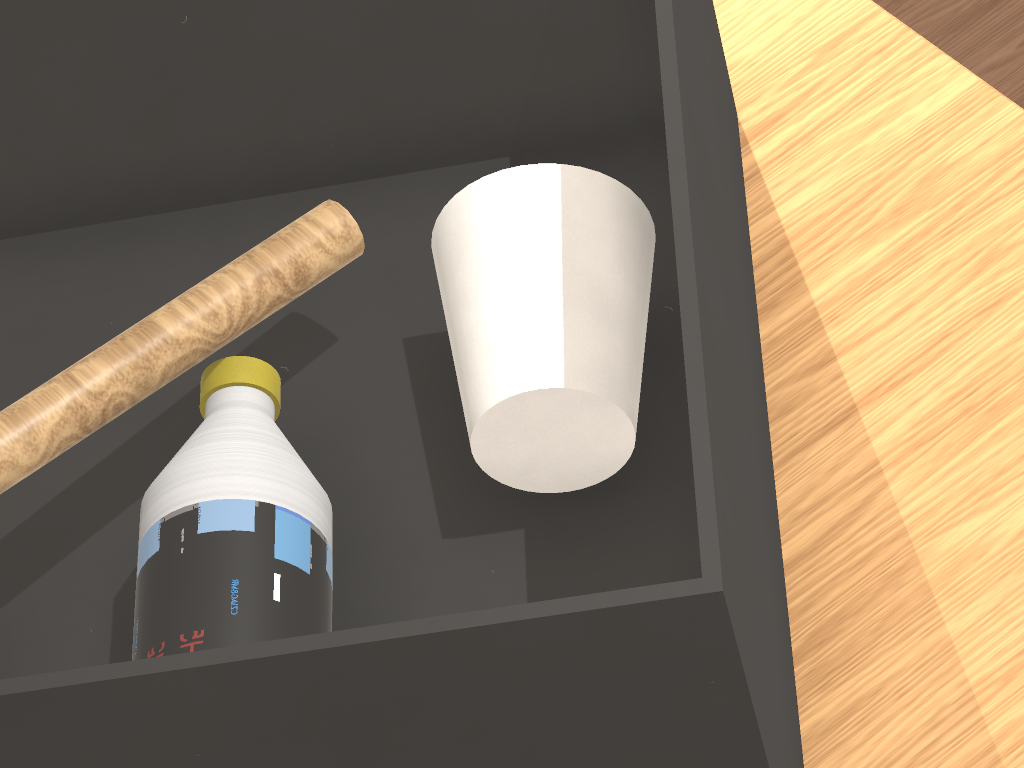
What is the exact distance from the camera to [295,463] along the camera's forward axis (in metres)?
1.202

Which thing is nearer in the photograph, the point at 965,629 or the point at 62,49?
the point at 965,629

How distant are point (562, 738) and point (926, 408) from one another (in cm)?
30.6

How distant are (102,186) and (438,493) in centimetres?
21.5

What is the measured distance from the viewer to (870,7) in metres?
1.372

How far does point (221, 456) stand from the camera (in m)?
1.190

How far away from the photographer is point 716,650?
3.102ft

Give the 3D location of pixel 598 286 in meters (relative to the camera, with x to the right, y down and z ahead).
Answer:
(0.031, -0.035, 1.206)

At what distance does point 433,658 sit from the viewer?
0.944 m

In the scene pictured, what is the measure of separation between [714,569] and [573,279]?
290mm

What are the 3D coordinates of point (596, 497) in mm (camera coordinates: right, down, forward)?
(31, 42, 1234)

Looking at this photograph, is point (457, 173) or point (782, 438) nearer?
point (782, 438)

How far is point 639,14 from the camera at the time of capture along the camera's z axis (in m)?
1.297

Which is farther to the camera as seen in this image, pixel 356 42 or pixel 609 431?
pixel 356 42

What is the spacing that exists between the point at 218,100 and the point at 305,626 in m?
0.263

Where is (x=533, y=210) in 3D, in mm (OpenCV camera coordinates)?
(8, -63, 1219)

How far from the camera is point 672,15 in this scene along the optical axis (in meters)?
1.073

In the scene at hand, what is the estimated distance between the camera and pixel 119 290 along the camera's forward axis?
53.20 inches

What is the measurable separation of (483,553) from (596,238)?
12.3 cm

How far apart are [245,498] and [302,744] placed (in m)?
0.216

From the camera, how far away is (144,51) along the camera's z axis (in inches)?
51.37
